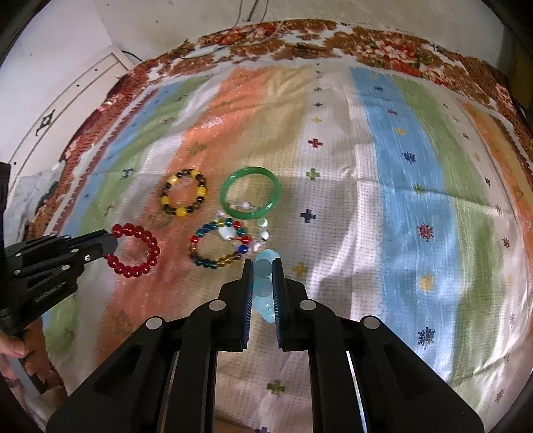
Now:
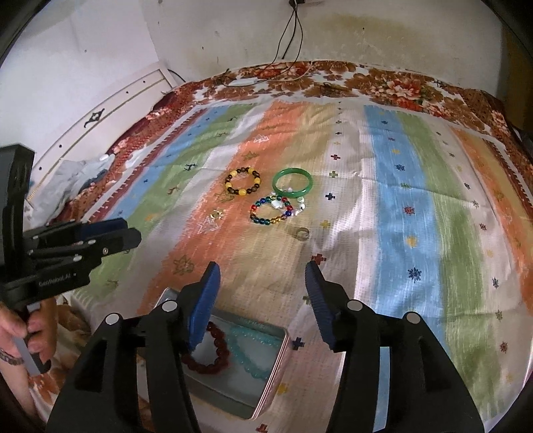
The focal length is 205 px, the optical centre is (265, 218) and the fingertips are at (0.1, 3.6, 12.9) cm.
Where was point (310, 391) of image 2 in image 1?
out of view
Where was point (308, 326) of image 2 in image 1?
[276, 417]
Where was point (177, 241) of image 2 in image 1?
[113, 289]
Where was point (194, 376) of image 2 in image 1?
out of view
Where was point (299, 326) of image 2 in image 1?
[264, 416]
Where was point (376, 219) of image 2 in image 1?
[379, 252]
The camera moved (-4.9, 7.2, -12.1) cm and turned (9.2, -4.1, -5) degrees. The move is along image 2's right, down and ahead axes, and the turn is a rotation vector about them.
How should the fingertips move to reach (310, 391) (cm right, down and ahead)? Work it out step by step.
Same point in image 1: out of view, so can't triangulate
Estimated depth ≈ 15.3 cm
Right of the camera ≈ 4.7 cm
Down from the camera ≈ 18.1 cm
Offset = (right, down, depth) − fingertips = (4.7, 18.1, 15.3) − (0.1, 3.6, 12.9) = (4.6, 14.5, 2.4) cm
Between the fingers? no
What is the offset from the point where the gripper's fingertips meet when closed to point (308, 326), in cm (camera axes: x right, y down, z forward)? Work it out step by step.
Same point in image 1: (276, 417)
Lens distortion: too large to triangulate
Estimated depth ≈ 20.7 cm
Right of the camera ≈ 4.9 cm
Down from the camera ≈ 12.3 cm
Offset = (right, down, depth) − fingertips = (4.9, 12.3, 20.7) − (0.1, 3.6, 12.9) = (4.8, 8.7, 7.8) cm
Between the fingers? no
